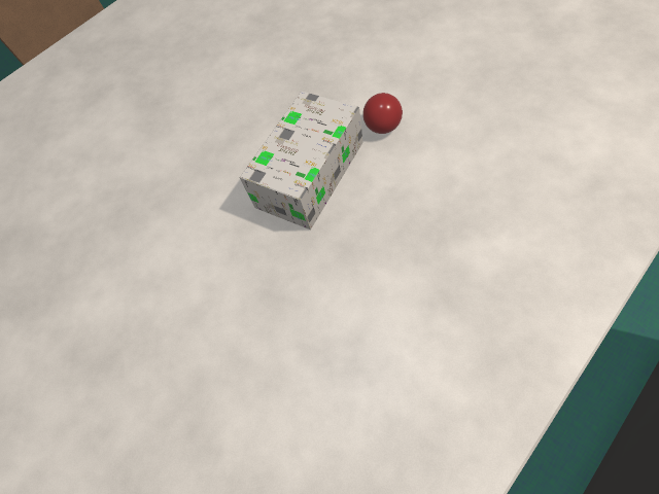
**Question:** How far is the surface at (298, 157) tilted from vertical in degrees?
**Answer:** 90

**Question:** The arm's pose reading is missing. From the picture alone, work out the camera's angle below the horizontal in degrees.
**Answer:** 61

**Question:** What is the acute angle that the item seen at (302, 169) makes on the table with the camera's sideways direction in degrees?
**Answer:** 62

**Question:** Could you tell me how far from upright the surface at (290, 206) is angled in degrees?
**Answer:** 0

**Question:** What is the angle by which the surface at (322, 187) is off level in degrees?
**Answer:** 90

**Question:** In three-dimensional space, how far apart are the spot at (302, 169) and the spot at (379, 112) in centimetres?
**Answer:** 10.4

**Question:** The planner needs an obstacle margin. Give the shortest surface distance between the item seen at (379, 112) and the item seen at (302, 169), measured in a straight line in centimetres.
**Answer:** 0.9

